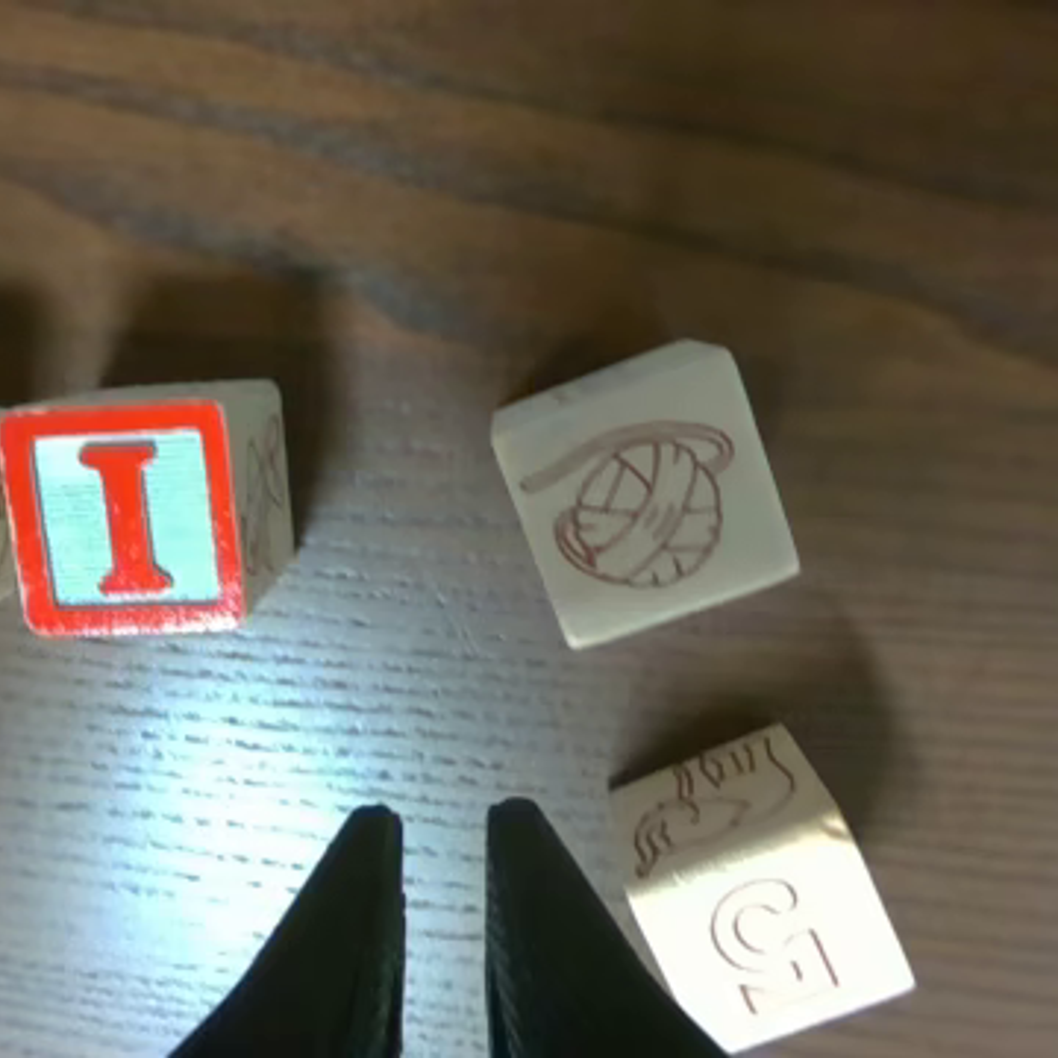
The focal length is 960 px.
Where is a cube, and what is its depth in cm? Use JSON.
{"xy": [633, 459], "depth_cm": 11.4}
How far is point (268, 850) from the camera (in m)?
0.16
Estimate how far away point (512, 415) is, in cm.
12.4
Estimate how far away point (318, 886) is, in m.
0.08
